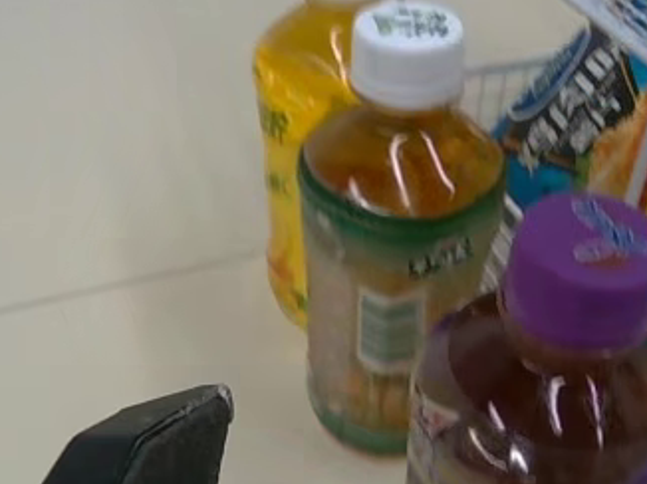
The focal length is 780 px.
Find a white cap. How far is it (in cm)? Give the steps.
Location: (405, 44)
Endpoints: (352, 55), (463, 55)
Size in the image = 463 − 352 = 111 px
Actual size ≈ 2.9 cm
Depth = focal length × actual size ÷ size in the image = 780 × 2.9 ÷ 111 = 20.4 cm
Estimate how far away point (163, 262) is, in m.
0.362
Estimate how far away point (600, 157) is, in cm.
30.9
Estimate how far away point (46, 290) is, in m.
0.345
